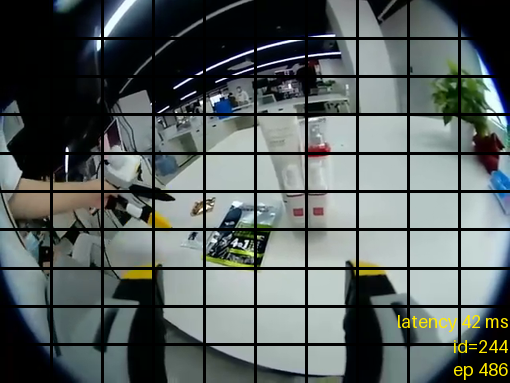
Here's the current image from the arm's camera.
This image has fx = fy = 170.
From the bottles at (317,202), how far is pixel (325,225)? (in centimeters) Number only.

4.8

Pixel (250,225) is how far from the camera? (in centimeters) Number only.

31.1

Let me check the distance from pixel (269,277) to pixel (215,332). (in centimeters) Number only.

11.0

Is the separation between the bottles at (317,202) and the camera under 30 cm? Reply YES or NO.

YES

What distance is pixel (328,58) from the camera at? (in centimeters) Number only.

357.0

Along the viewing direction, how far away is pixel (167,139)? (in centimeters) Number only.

327.7

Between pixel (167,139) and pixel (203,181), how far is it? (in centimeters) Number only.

340.0

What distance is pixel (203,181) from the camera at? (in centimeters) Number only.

57.8

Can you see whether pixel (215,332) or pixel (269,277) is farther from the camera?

pixel (269,277)

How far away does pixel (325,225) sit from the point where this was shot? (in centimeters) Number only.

23.3

